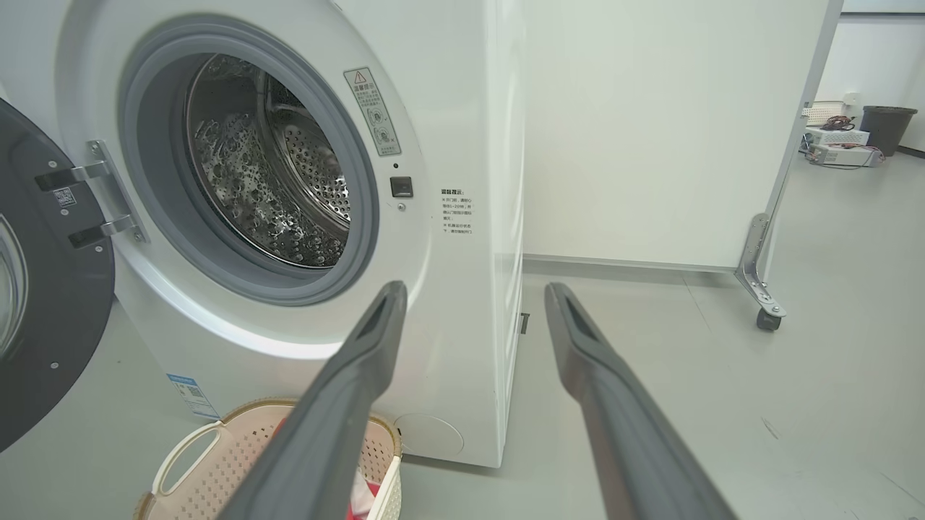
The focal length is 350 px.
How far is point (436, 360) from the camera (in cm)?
44.8
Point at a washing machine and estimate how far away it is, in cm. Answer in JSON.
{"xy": [264, 149], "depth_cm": 75.3}
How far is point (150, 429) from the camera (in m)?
0.682
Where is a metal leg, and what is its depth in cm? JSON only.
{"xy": [772, 311], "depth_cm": 79.1}
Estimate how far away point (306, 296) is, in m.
0.459
